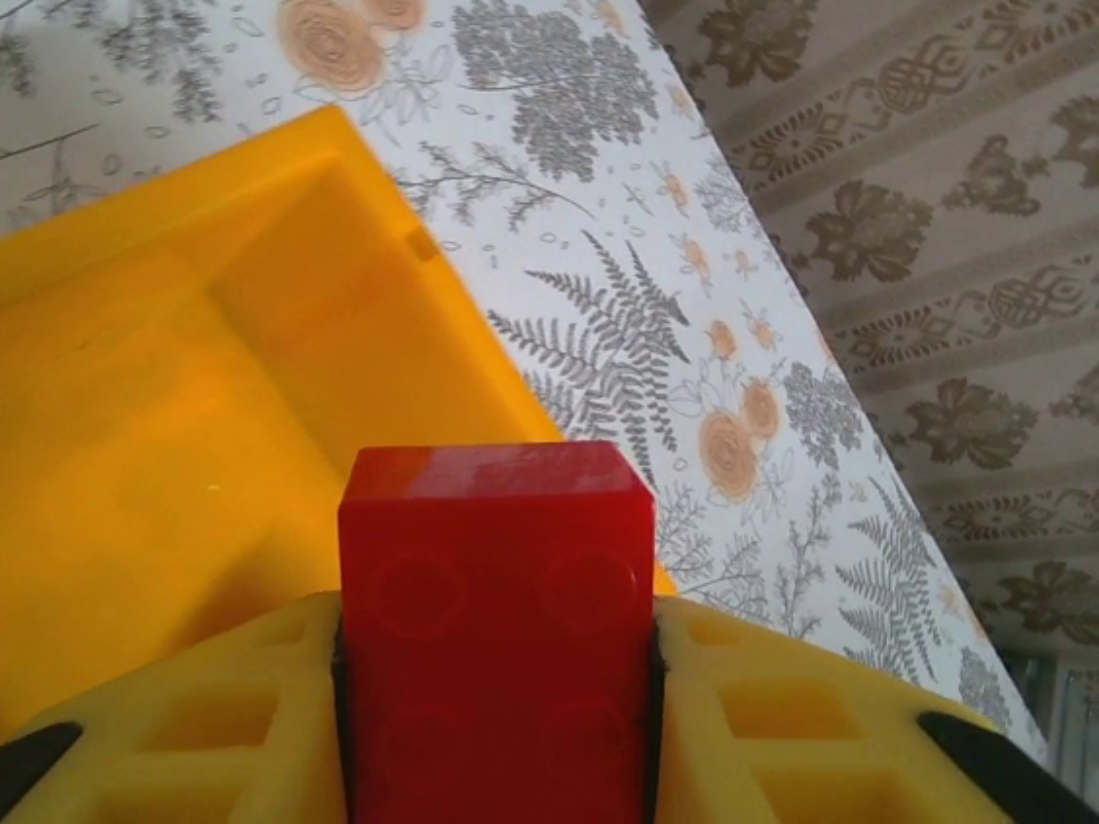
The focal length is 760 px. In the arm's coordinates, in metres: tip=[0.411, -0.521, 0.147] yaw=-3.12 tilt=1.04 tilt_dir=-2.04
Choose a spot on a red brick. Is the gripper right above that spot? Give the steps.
Red brick: at (493, 593)
Spot straight below the gripper: (496, 635)
Gap right in the image ≈ -0.014 m
Gap up in the image ≈ 0.003 m
Image right, in the arm's axes = (cos(yaw), sin(yaw)) = (cos(-3.12), sin(-3.12)) = (-1.000, -0.022)
Image up, in the arm's axes = (-sin(yaw), cos(yaw)) = (0.022, -1.000)
Move = gap right × image right + gap up × image up = -0.014 × (-1.000, -0.022) + 0.003 × (0.022, -1.000) = (0.014, -0.003) m
Target = tip + move = (0.411, -0.521) + (0.014, -0.003) = (0.425, -0.524) m
Length of the move = √(0.014² + (-0.003)²) = 0.014 m
Lined up (within 0.02 m)? 0.014 < 0.02, so yes
